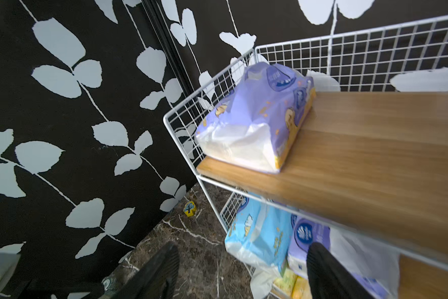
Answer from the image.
Would the hand remain short of the lavender tissue pack at (246, 132) following a 46 mm forward move along its axis?
Yes
State the lateral offset of the lavender tissue pack at (246, 132) with respect to the gripper tips. (Unit: mm) Roughly is fine. Answer in a sentence.
That's 4 mm to the right.
